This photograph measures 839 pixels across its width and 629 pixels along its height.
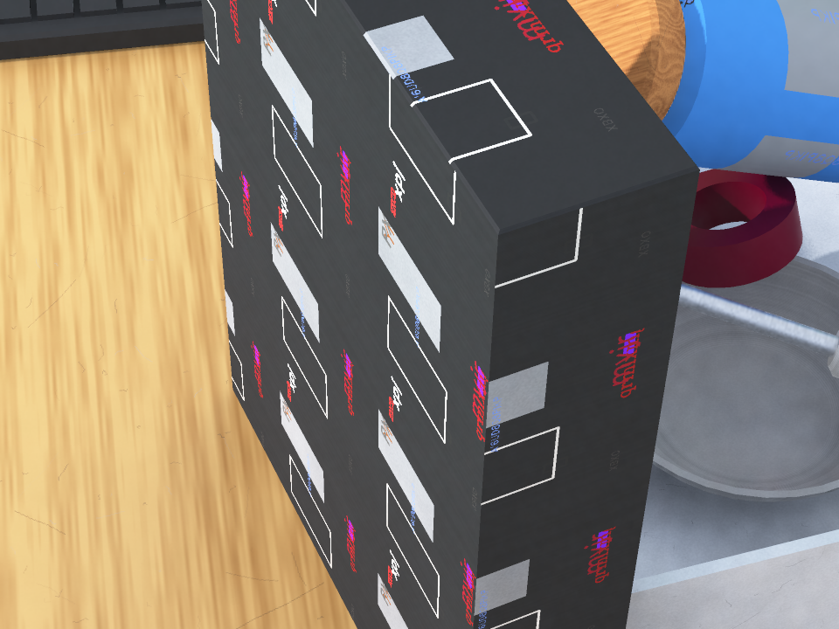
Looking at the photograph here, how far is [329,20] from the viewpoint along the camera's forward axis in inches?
20.96

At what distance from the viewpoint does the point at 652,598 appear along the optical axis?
650 mm

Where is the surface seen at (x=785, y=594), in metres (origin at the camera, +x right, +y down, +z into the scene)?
(0.119, 0.091, 0.673)

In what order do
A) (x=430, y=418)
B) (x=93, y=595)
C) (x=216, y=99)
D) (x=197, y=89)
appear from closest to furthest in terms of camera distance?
(x=430, y=418)
(x=216, y=99)
(x=93, y=595)
(x=197, y=89)

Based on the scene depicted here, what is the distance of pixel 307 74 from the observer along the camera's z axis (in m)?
0.567

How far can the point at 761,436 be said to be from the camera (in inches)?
30.46

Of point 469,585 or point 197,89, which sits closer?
point 469,585

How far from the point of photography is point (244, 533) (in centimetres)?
74.9

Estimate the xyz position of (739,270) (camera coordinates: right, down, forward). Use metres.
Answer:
(0.119, -0.016, 0.770)

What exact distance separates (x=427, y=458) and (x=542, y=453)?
1.88 inches

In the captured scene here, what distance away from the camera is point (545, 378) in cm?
51.3

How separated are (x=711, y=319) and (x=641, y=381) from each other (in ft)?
0.917

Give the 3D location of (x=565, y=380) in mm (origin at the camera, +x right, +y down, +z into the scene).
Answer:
(36, 17, 517)

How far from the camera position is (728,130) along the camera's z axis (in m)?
0.730

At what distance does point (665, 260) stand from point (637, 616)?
19.0cm

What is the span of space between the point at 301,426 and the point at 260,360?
3.9 cm

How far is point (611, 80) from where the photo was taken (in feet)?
1.639

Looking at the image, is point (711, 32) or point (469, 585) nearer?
point (469, 585)

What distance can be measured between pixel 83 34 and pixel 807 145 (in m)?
0.338

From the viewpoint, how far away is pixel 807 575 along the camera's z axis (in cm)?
66.8

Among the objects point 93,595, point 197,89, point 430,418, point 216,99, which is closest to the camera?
point 430,418

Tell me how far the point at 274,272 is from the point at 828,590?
0.210 metres
